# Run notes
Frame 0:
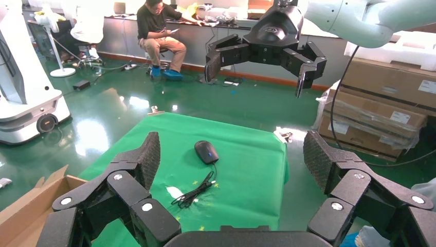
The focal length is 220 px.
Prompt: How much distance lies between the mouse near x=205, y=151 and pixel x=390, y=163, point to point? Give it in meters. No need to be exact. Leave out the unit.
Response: 1.9

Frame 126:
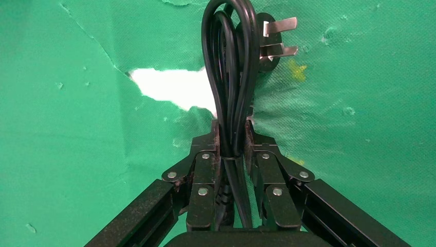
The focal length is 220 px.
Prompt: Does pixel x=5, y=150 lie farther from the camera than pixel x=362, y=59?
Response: Yes

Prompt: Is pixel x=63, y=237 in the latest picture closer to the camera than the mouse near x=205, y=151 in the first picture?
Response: Yes

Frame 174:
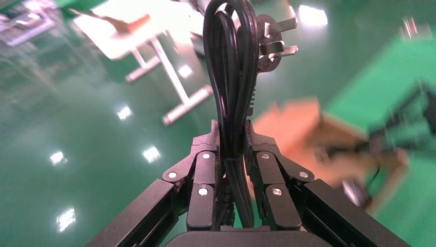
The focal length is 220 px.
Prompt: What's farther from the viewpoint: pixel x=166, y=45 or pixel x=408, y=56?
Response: pixel x=166, y=45

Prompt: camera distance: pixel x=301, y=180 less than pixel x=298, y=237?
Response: No

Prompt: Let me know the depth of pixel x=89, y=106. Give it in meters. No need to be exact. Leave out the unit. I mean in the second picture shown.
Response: 0.2

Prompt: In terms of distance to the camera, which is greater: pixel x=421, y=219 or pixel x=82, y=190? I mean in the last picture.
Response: pixel x=82, y=190

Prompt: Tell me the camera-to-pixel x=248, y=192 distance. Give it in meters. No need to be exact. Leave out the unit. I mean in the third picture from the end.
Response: 0.6

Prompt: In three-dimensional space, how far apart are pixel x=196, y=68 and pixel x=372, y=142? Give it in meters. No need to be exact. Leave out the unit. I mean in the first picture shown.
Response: 2.7

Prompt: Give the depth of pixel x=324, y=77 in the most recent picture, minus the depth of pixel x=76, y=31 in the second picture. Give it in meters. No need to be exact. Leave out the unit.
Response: 1.5

